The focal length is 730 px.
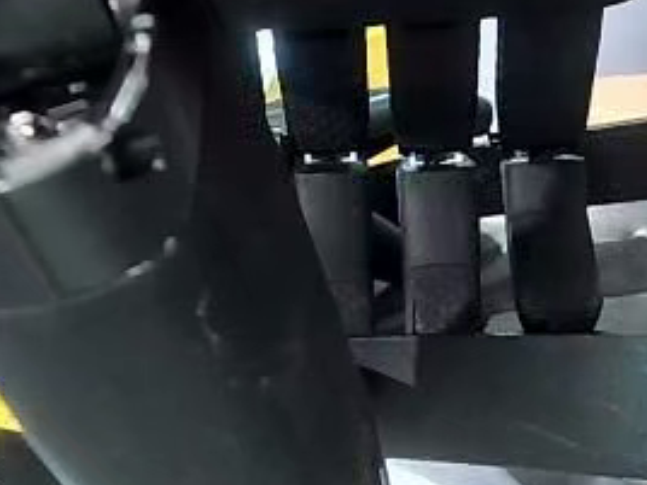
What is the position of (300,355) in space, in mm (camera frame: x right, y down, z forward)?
(-2, 12, 76)

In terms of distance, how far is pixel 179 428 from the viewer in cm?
7.2

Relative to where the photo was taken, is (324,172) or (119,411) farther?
(324,172)

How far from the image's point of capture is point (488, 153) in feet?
0.388

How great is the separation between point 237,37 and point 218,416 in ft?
0.124

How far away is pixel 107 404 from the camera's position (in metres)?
0.069

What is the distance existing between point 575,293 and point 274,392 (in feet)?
0.179

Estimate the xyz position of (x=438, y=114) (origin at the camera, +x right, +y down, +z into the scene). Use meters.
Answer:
(0.018, -0.020, 0.114)

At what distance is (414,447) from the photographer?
0.106m

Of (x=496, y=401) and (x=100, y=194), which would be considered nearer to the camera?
(x=100, y=194)

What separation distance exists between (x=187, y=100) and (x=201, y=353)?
23 millimetres

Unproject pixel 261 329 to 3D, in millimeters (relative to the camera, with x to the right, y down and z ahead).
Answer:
(-6, 8, 71)

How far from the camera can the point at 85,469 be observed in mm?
74

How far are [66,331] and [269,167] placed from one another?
0.080 feet

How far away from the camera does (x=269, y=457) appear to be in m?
0.077

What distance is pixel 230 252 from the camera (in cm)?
6.7

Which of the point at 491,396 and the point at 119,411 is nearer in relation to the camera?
the point at 119,411

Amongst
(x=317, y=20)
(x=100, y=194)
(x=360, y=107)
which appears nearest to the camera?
(x=100, y=194)

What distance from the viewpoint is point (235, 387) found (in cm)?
7.1

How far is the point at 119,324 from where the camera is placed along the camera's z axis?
6.5cm

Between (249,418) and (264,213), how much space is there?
21 mm

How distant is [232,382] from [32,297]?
20mm

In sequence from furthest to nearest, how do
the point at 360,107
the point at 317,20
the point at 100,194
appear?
1. the point at 360,107
2. the point at 317,20
3. the point at 100,194
